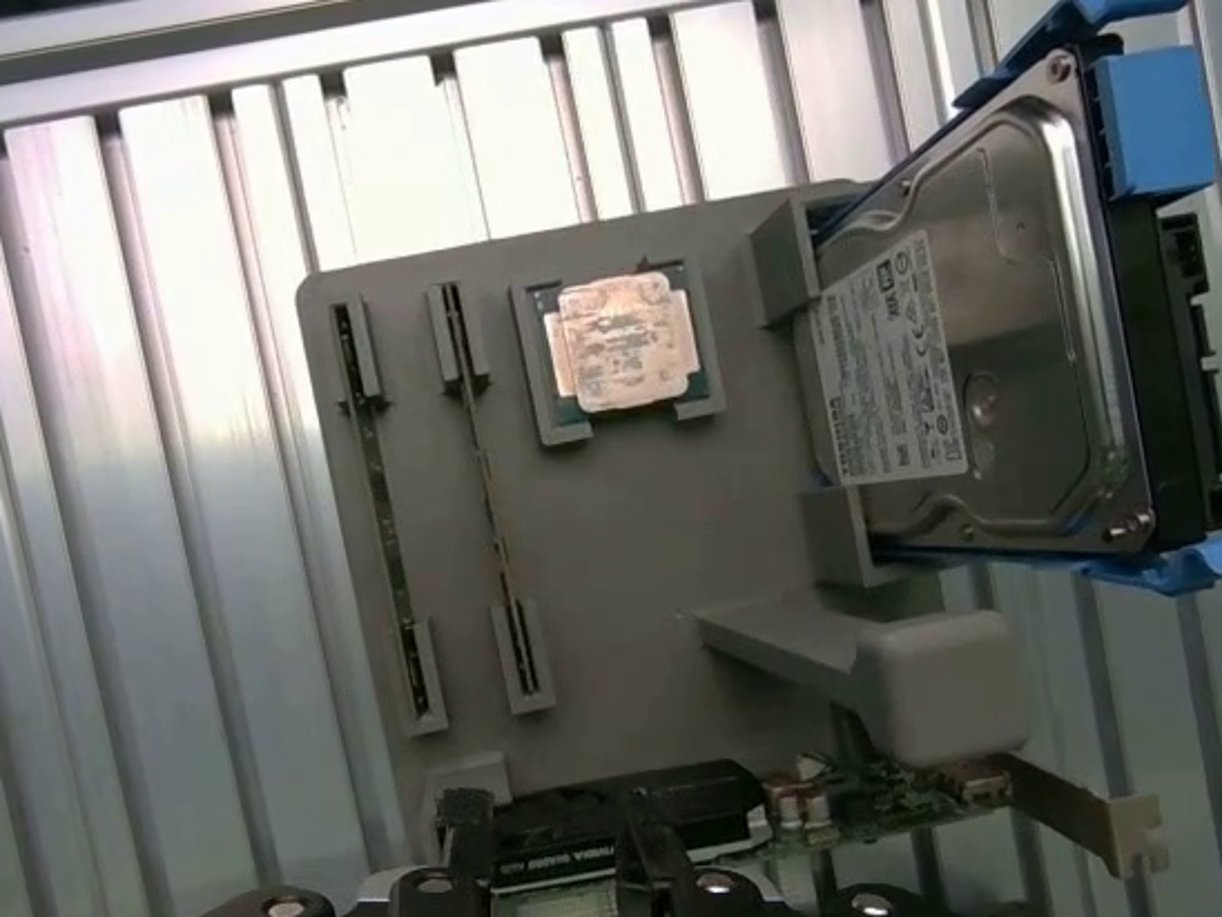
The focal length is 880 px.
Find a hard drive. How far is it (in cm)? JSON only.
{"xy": [1011, 391], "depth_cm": 19.6}
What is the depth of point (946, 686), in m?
0.177
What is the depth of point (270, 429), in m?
0.309
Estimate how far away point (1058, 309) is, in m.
0.177
